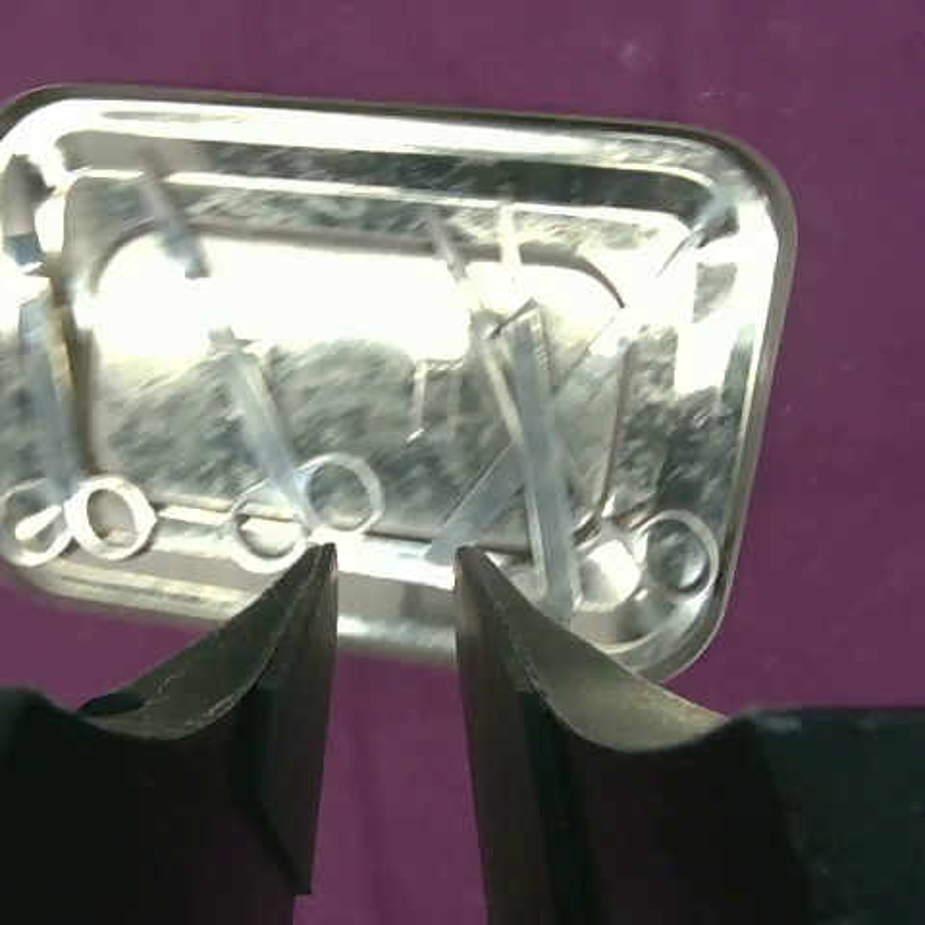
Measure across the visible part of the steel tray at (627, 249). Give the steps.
Real size ≈ 16.7 cm
Opposite edges: (344, 636), (390, 110)
Apparent size = √((390 − 344)² + (636 − 110)²) = 528 px
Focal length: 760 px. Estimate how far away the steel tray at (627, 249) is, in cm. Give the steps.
Depth = focal length × real size ÷ apparent size = 760 × 16.7 ÷ 528 = 24.0 cm
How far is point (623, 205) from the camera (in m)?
0.222
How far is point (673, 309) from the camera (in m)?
0.224
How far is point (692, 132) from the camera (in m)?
0.216
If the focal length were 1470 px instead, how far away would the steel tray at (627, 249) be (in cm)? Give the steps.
Depth = focal length × real size ÷ apparent size = 1470 × 16.7 ÷ 528 = 46.5 cm
